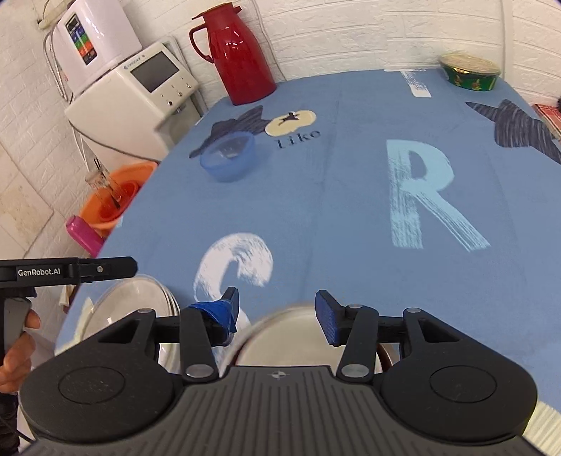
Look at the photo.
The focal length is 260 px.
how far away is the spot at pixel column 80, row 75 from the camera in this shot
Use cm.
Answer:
56.1 cm
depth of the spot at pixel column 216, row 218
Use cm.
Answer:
38.9 cm
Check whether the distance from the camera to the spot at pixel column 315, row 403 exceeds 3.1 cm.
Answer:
Yep
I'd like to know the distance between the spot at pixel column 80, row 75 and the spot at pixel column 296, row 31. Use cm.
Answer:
69.0 cm
